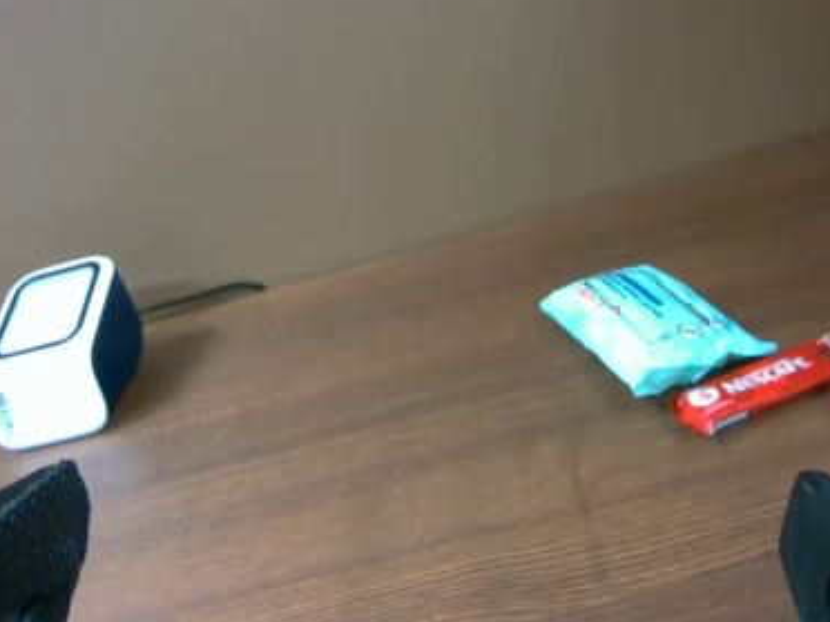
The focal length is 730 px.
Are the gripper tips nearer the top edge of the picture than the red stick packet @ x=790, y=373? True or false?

False.

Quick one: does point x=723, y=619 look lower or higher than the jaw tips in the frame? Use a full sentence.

In the frame, point x=723, y=619 appears lower than the jaw tips.

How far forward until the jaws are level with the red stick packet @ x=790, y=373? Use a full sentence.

For the fingertips to be even with the red stick packet @ x=790, y=373, the arm must advance 226 millimetres.

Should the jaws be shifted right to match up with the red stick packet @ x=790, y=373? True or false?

true

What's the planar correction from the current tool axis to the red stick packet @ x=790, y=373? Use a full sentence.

In the end effector's frame, pointing the fingers straight at the red stick packet @ x=790, y=373 calls for a shift of 175 millimetres right and 138 millimetres down.

